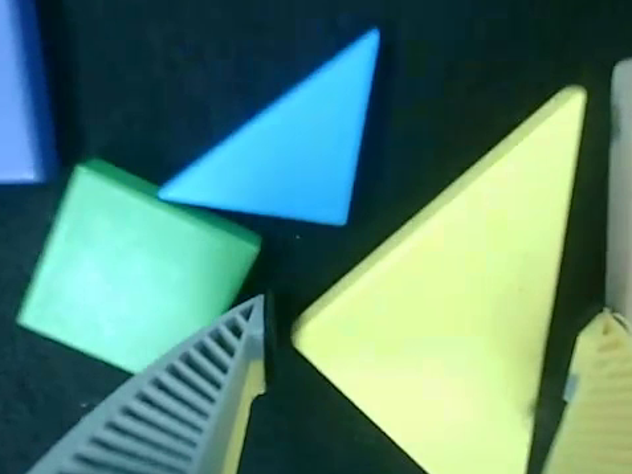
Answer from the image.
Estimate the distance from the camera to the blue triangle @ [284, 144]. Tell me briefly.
The depth is 10.2 centimetres.
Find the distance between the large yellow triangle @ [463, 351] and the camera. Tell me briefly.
11.3 centimetres or so.
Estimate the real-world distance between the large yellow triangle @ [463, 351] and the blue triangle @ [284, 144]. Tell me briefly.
Just about 5.1 centimetres.
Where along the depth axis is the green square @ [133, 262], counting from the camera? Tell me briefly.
It's 10.7 centimetres away.
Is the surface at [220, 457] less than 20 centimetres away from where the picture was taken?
yes
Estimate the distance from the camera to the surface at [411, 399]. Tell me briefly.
It's 11.7 centimetres away.
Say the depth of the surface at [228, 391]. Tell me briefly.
9.7 centimetres from the camera.
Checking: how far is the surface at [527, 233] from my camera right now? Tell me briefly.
Close to 10.5 centimetres.
